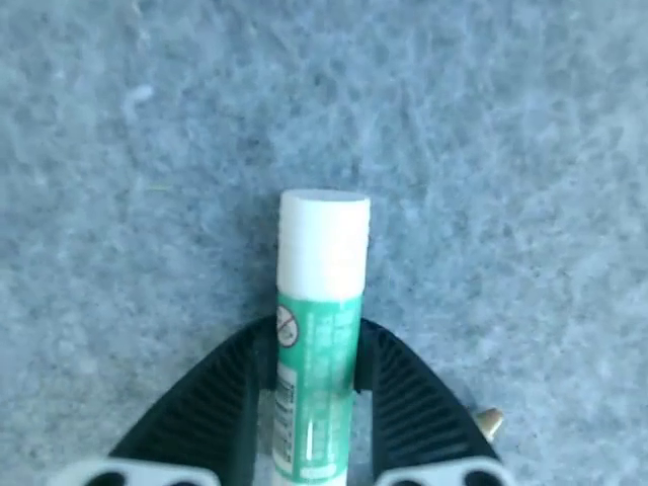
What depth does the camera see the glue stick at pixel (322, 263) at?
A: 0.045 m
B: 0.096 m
B

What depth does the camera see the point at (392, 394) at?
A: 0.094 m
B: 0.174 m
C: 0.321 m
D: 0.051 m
A

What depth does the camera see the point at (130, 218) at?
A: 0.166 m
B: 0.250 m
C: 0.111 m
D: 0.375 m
C

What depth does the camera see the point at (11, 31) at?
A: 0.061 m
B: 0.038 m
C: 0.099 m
C

